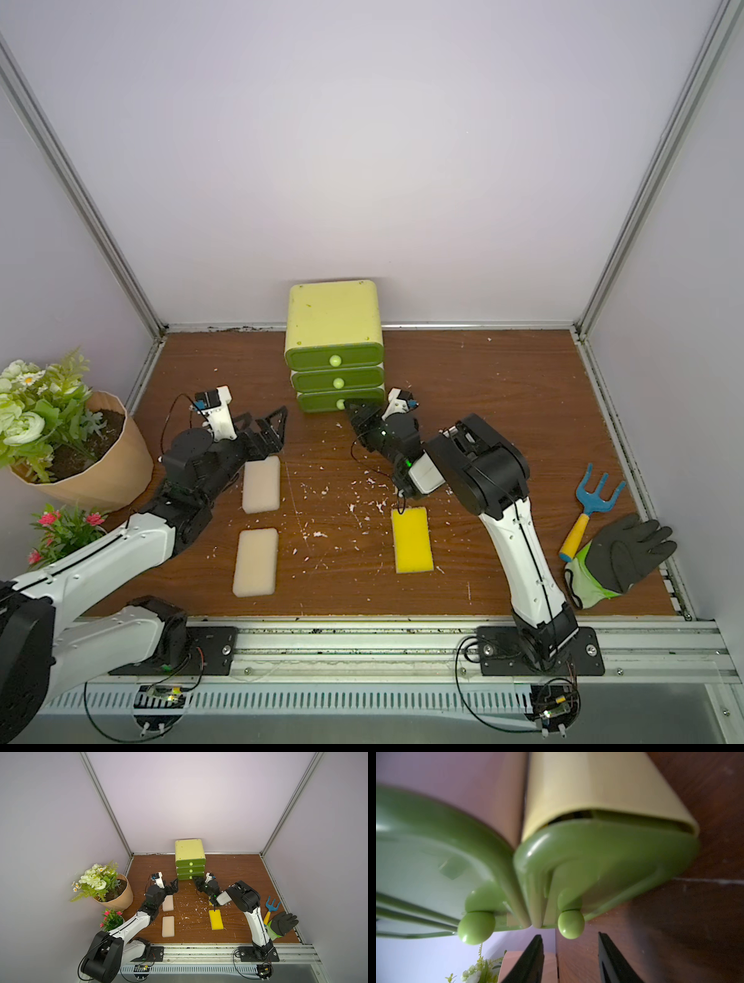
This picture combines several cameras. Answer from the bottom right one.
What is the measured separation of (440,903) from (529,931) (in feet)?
1.972

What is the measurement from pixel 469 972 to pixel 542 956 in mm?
584

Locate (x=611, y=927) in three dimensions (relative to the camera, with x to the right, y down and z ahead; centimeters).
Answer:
(5.0, 6.0, 14.0)

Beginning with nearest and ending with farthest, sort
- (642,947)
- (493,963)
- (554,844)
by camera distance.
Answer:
1. (554,844)
2. (642,947)
3. (493,963)

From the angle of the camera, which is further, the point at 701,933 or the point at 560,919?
the point at 560,919

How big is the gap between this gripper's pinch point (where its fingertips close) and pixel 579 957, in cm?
17.6

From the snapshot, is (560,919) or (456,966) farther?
(456,966)

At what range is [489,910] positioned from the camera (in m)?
0.100

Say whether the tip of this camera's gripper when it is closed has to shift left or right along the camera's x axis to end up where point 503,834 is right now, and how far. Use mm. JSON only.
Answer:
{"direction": "left", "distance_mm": 23}

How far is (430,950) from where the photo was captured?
55.6cm

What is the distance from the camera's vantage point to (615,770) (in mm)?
49

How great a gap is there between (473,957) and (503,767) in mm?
772

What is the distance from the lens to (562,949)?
1.279 ft

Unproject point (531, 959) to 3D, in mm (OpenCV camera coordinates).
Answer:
(-18, 44, 67)

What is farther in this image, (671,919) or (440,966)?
(440,966)

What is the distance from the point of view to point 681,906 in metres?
0.070

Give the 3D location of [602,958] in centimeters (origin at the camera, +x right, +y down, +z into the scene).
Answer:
(2.4, 5.5, 8.4)

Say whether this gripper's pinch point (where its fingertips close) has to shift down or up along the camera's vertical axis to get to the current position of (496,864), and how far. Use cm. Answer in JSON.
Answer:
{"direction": "up", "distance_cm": 5.2}

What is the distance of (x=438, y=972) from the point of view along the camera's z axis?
1.769 ft

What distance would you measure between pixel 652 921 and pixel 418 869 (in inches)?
5.07

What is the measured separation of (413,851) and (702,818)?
0.110 metres

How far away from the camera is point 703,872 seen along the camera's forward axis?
0.193 ft

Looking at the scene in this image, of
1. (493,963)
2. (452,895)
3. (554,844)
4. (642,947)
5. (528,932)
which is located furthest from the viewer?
(528,932)

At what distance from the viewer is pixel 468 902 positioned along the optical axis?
3.26 inches

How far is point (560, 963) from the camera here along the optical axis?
0.416 m

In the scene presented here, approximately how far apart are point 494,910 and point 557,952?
0.481 metres

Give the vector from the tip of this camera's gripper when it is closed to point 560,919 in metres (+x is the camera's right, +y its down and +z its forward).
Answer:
(-0.005, -0.008, 0.020)
